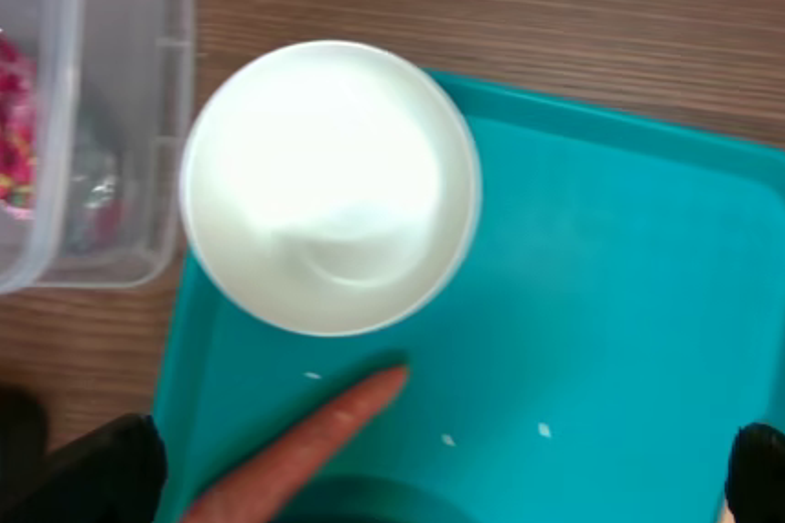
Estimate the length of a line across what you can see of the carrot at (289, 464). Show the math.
Physical span ≈ 2.3 cm
Edges: (270, 444), (305, 481)
Apparent span = √((305 − 270)² + (481 − 444)²) = 51 px
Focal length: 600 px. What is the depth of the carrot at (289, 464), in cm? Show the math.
Distance = focal length × physical span ÷ apparent span = 600 × 2.3 ÷ 51 = 27.1 cm
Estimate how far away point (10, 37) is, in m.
0.280
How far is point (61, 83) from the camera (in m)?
0.181
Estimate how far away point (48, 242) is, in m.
0.183
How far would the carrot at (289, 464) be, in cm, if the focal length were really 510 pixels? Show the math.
Distance = focal length × physical span ÷ apparent span = 510 × 2.3 ÷ 51 = 23.0 cm
